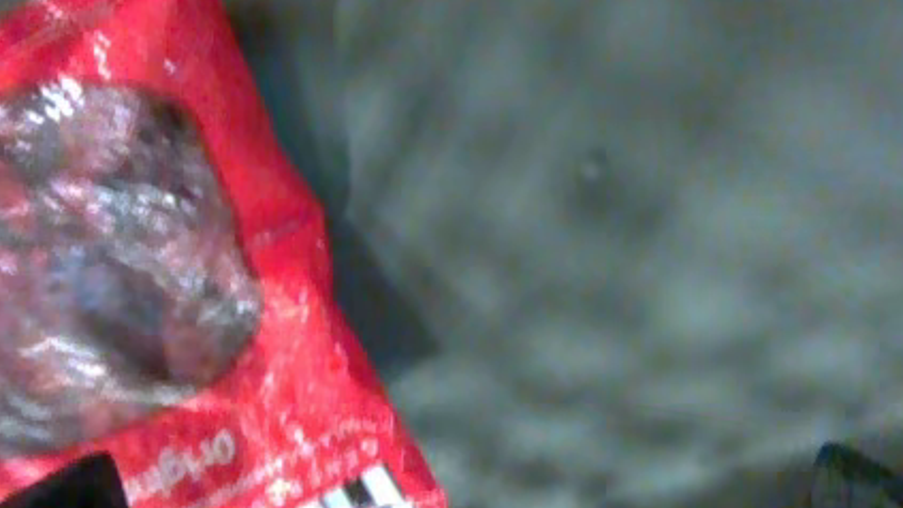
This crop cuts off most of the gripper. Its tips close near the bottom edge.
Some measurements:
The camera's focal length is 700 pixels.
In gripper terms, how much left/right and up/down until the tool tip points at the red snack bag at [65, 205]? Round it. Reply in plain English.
Approximately 8 centimetres to the left and 2 centimetres up.
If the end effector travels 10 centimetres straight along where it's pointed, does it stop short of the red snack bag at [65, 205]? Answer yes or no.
No.
